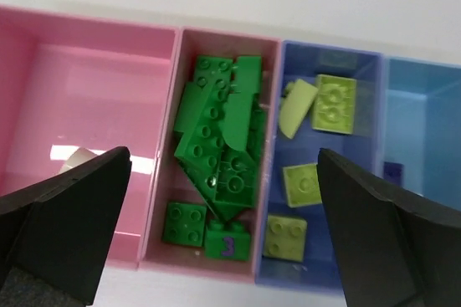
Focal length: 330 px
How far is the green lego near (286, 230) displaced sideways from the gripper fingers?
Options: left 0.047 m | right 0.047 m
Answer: right 0.047 m
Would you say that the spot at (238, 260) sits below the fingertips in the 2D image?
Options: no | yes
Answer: yes
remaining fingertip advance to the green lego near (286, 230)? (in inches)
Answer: 0.6 in
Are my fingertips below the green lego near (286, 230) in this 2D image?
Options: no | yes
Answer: no
